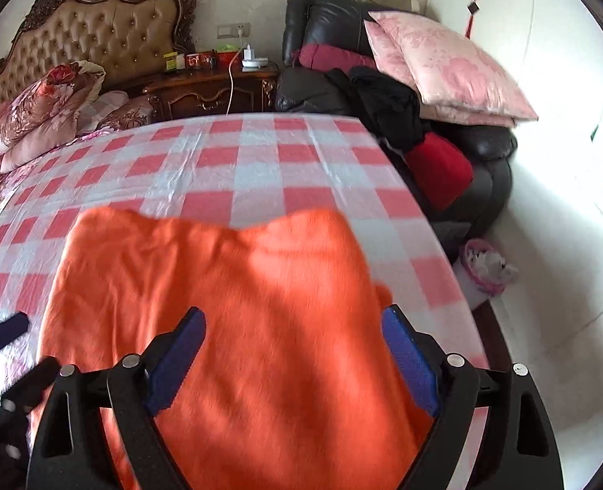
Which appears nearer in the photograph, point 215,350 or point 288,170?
point 215,350

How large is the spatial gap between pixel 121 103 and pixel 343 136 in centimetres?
129.1

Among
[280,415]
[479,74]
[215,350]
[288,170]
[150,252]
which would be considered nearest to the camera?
[280,415]

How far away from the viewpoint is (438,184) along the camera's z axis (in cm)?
58.4

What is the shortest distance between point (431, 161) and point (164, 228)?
611 mm

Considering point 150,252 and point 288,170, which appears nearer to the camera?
point 150,252

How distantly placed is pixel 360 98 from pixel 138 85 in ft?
4.02

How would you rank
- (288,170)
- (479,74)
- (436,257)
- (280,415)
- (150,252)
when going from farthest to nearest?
1. (479,74)
2. (288,170)
3. (436,257)
4. (150,252)
5. (280,415)

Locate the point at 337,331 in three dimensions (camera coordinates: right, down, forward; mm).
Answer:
(22, 52, 144)

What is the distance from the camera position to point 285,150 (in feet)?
1.14

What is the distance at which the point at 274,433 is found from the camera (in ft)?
0.37

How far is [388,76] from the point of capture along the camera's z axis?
2.012 feet

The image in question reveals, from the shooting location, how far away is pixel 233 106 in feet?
2.96

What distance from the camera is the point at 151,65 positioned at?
2.975 feet

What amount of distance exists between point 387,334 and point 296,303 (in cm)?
6.9

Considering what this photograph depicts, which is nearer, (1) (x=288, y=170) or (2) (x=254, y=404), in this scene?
(2) (x=254, y=404)

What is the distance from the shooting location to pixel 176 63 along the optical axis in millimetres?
884

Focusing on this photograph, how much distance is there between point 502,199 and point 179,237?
1.01 metres

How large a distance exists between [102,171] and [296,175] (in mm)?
320

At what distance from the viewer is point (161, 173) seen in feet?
0.97

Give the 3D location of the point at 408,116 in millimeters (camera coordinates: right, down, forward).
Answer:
(292, -349, 576)

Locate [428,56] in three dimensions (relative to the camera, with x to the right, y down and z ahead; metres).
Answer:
(0.388, -0.566, 0.522)

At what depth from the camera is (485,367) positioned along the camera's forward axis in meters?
0.16
